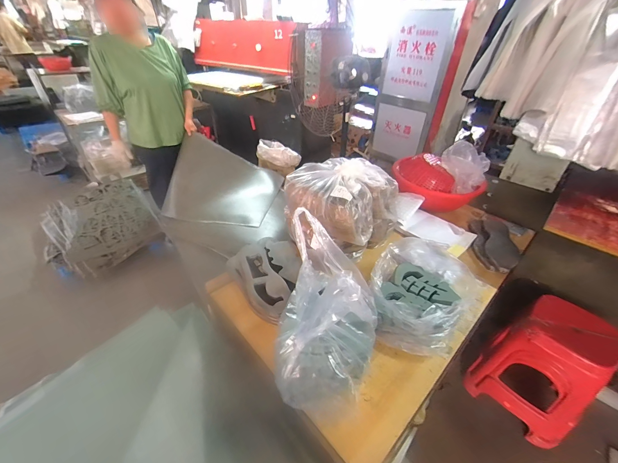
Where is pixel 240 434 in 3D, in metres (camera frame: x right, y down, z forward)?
(-0.167, 0.495, 0.683)

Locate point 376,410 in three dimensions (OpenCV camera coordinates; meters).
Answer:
(0.153, 0.405, 0.634)

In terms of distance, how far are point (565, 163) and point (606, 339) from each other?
684 millimetres

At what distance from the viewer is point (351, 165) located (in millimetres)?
999

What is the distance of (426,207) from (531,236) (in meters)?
0.47

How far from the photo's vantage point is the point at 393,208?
1.09 meters

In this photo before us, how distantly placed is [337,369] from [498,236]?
90.9 centimetres

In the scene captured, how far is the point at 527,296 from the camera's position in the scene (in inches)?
54.39

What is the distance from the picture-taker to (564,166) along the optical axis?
109.2 centimetres

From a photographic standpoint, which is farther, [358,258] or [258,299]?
[358,258]

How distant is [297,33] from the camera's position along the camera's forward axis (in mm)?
2132

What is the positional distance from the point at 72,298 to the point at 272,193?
1527 millimetres

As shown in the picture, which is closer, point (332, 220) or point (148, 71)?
point (332, 220)

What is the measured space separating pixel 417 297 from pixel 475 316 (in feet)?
0.77

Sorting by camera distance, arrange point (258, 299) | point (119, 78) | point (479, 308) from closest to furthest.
point (258, 299)
point (479, 308)
point (119, 78)

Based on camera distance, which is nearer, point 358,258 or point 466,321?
point 466,321

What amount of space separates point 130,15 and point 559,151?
219.4 cm

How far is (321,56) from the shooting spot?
205.7 cm

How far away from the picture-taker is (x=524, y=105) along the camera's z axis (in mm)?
1073

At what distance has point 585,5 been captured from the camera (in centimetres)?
82.7

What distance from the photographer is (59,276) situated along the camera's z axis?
6.033 feet

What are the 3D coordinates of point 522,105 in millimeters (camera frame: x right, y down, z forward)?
(838, -494, 1081)

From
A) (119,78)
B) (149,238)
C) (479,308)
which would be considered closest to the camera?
(479,308)
